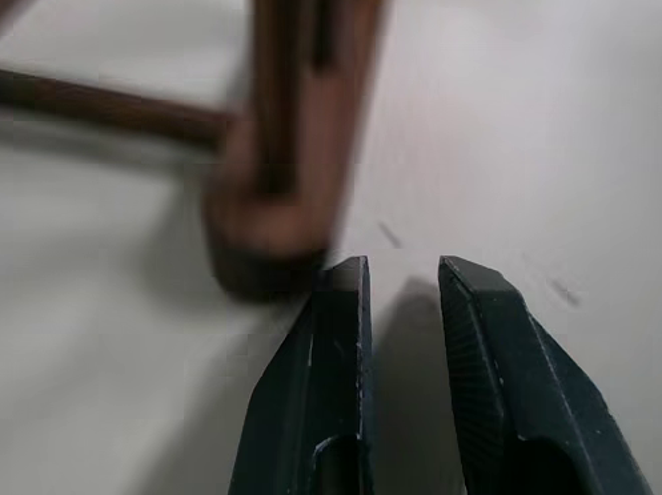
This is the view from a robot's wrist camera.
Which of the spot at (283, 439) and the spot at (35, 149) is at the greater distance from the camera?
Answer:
spot at (35, 149)
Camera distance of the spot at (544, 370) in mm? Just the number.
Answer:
66
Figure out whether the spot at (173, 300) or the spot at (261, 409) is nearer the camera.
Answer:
spot at (261, 409)
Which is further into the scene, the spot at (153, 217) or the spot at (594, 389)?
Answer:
spot at (153, 217)
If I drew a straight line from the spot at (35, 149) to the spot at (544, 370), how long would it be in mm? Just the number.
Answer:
106
